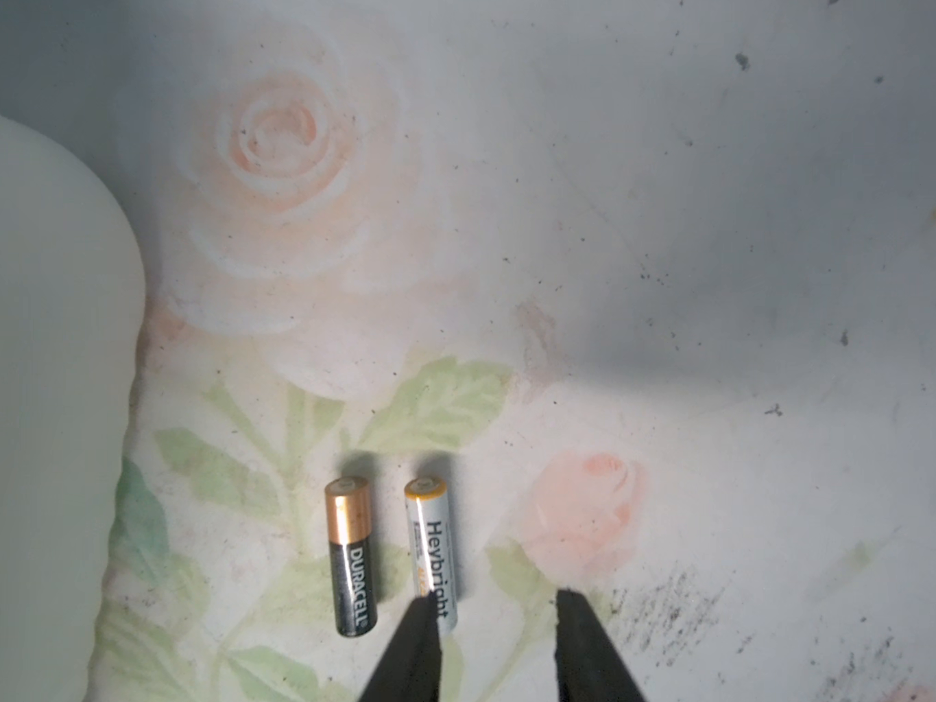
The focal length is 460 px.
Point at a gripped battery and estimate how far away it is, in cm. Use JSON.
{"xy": [427, 490], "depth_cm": 15.0}
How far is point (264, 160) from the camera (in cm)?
14.3
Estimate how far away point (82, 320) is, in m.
0.113
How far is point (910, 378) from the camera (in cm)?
16.1
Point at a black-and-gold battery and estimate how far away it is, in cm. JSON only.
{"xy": [350, 490], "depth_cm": 14.9}
